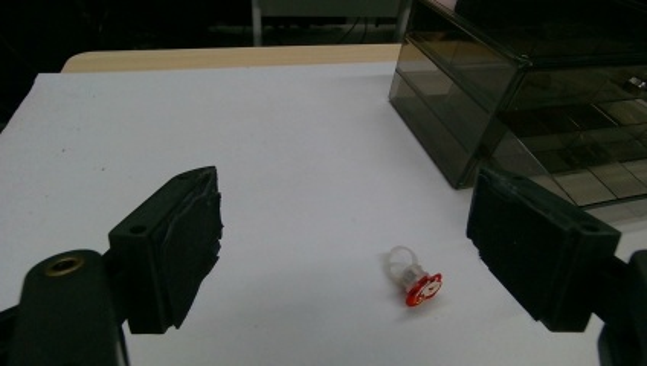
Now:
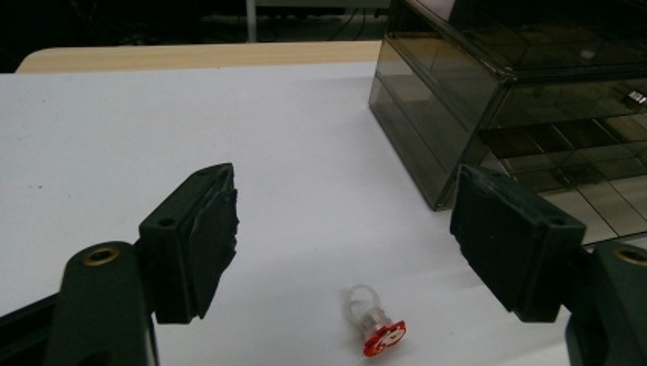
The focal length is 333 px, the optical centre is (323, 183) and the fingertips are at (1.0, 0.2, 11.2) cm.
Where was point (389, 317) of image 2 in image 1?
[426, 271]
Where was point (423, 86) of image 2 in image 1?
[443, 77]
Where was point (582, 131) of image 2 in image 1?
[585, 116]
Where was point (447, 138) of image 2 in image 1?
[469, 122]
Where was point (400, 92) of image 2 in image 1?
[421, 86]
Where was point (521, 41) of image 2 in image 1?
[530, 37]
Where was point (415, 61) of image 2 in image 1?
[436, 55]
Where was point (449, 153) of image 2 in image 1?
[470, 135]
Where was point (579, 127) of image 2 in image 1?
[584, 111]
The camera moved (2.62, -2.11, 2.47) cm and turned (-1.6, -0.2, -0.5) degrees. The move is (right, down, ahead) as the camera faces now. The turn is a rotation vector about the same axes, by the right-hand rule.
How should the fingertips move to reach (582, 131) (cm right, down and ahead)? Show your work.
Same point in image 1: (585, 116)
Lens distortion: small
With the camera's turn undone = (585, 116) rotated by (1.6, 0.2, 0.5) degrees = (589, 108)
Disparity in y = 108 - 131 = -23 px
Pixels from centre = 108 - 183 = -75 px
Depth = (focal length * move down - pixels from centre * move ahead) / disparity = (333 * (-2.11) - (-75) * 2.47) / (-23) = (-702.63 - (-185.25)) / (-23) = -517.38 / (-23) = 22.5 cm
Right of the camera ~ 17.7 cm
Down from the camera ~ -3.5 cm
From the fingertips = (right, down, depth) - fingertips = (17.7, -3.5, 22.5) - (1.0, 0.2, 11.2) = (16.7, -3.7, 11.3) cm
Between the fingers? no
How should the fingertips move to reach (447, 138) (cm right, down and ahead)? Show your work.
Same point in image 1: (469, 122)
Lens distortion: small
With the camera's turn undone = (469, 122) rotated by (1.6, 0.2, 0.5) degrees = (472, 114)
Disparity in x = 472 - 447 = 25 px
Pixels from centre = 472 - 323 = 149 px
Depth = (focal length * move right - pixels from centre * move ahead) / disparity = (333 * 2.62 - 149 * 2.47) / 25 = (872.46 - 368.03) / 25 = 504.43 / 25 = 20.2 cm
Right of the camera = (x - centre x) * depth / focal length = (447 - 323) * 20.2 / 333 = 7.5 cm
Down from the camera = (y - centre y) * depth / focal length = (138 - 183) * 20.2 / 333 = -2.7 cm
From the fingertips = (right, down, depth) - fingertips = (7.5, -2.7, 20.2) - (1.0, 0.2, 11.2) = (6.5, -2.9, 9.0) cm
Between the fingers? no
